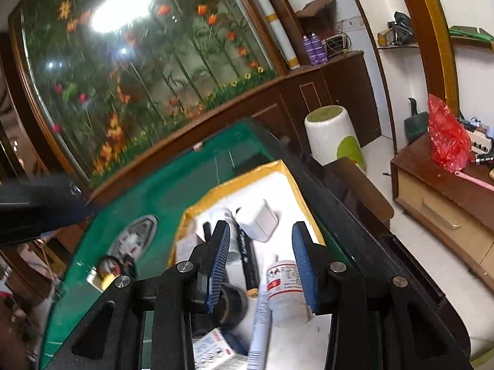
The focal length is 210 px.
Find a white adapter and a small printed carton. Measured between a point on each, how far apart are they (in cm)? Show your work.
White adapter: at (261, 221), depth ≈ 24.7 cm
Small printed carton: at (216, 351), depth ≈ 13.8 cm
Offset across the image ≈ 11.0 cm
Depth offset = 24.7 - 13.8 = 10.9 cm
Distance = √(offset across the image² + depth offset²) = √(11.0² + 10.9²) = 15.5 cm
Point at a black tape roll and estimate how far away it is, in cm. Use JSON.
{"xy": [232, 306], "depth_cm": 18.5}
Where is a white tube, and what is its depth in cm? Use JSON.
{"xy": [261, 331], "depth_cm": 15.5}
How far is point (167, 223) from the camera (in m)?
0.434
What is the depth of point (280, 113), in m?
1.472
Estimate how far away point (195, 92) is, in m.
1.369
